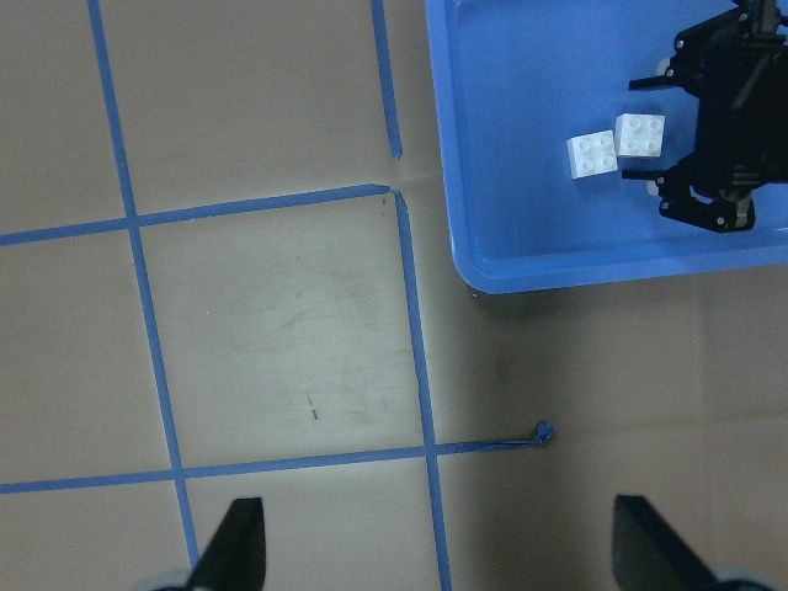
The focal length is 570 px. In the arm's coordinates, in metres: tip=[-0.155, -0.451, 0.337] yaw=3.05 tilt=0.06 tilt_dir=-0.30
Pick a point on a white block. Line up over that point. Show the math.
White block: at (592, 153)
Spot straight below the gripper: (438, 322)
Offset right in the image ≈ 0.127 m
Offset up in the image ≈ 0.138 m
Image right, in the arm's axes = (cos(yaw), sin(yaw)) = (cos(3.05), sin(3.05)) = (-0.996, 0.091)
Image up, in the arm's axes = (-sin(yaw), cos(yaw)) = (-0.091, -0.996)
Move = offset right × image right + offset up × image up = 0.127 × (-0.996, 0.091) + 0.138 × (-0.091, -0.996) = (-0.139, -0.126) m
New position = tip + move = (-0.155, -0.451) + (-0.139, -0.126) = (-0.294, -0.577) m
Length of the move = √((-0.139)² + (-0.126)²) = 0.188 m
Already lined up (within 0.02 m)? 0.188 ≥ 0.02, so no
